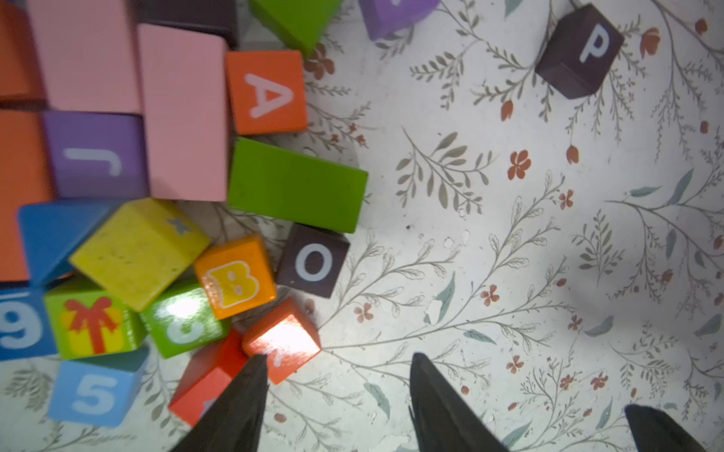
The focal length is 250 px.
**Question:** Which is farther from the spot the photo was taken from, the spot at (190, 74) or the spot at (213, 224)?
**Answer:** The spot at (213, 224).

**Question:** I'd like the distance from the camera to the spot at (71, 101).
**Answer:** 9.4cm.

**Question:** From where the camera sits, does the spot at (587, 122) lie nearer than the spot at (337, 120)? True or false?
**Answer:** False.

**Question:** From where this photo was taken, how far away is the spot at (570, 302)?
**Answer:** 18.9cm.

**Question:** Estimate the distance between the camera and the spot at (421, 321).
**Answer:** 16.6cm.

